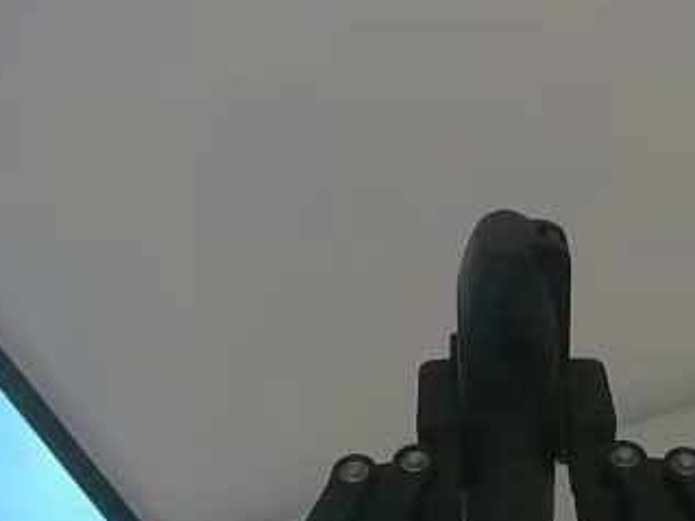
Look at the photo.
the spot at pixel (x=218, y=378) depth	83 centimetres
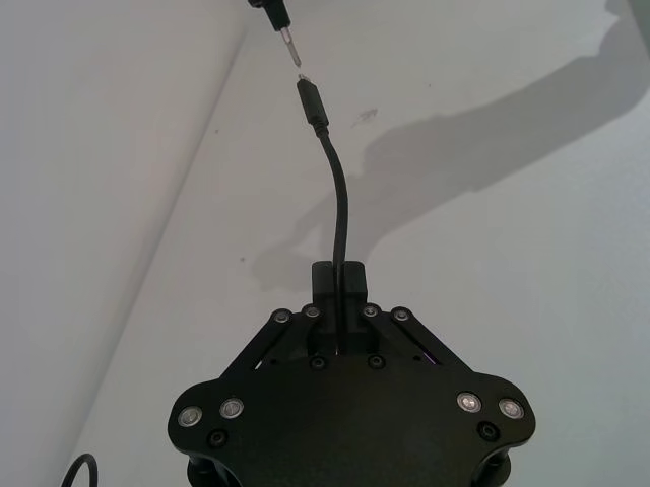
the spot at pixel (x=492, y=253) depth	27 centimetres
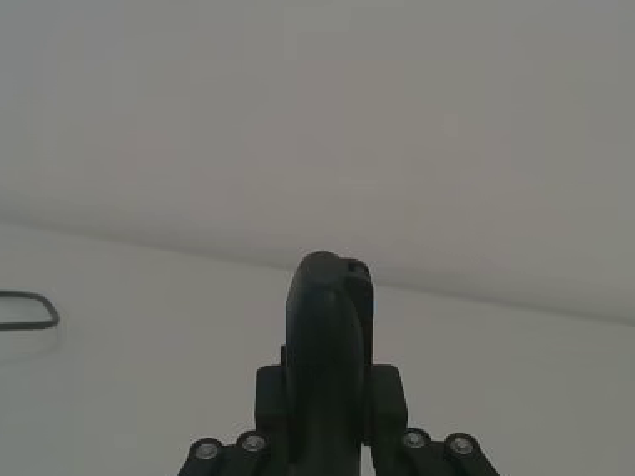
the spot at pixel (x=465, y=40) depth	50 centimetres
